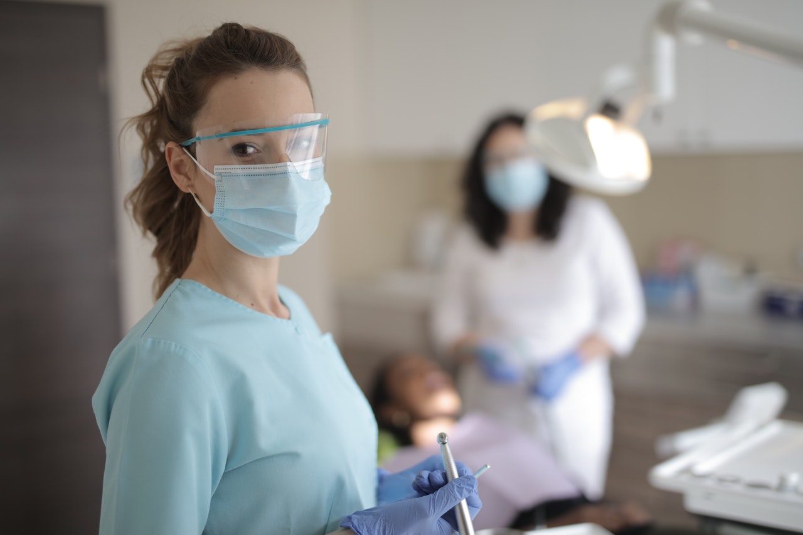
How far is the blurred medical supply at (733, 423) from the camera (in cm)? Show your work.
Endpoints: (657, 454), (785, 389)
Real size ≈ 35.9 cm
Size in pixels = sqrt((785 - 657)^2 + (454 - 389)^2) = 144 px
Focal length ≈ 690 px
Distance = focal length * real size / size in pixels = 690 * 35.9 / 144 = 172.0 cm
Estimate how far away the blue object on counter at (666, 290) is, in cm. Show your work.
Endpoints: (644, 293), (697, 293)
Real size ≈ 24.1 cm
Size in pixels = 697 - 644 = 53 px
Distance = focal length * real size / size in pixels = 690 * 24.1 / 53 = 313.8 cm
